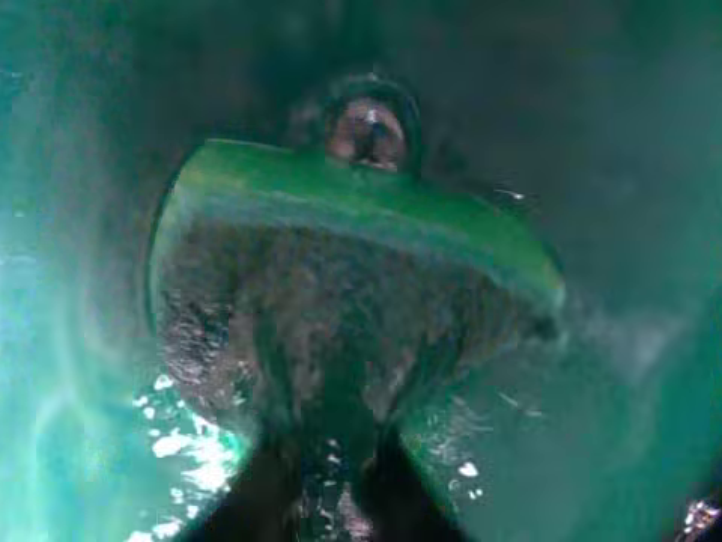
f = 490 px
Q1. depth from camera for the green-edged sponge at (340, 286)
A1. 8.0 centimeters.

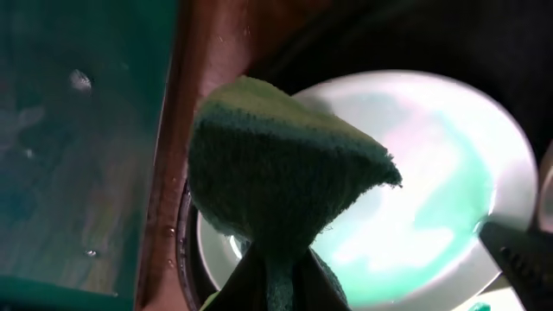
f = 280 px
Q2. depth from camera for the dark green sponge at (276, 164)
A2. 7.6 centimeters.

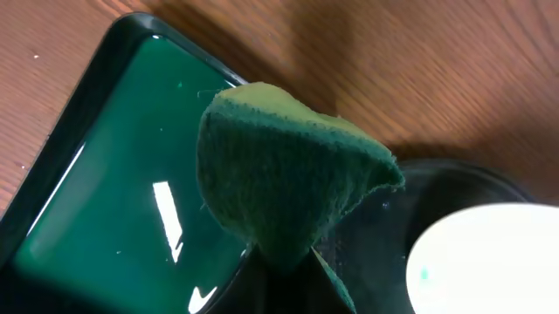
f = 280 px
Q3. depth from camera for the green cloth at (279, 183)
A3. 7.8 centimeters.

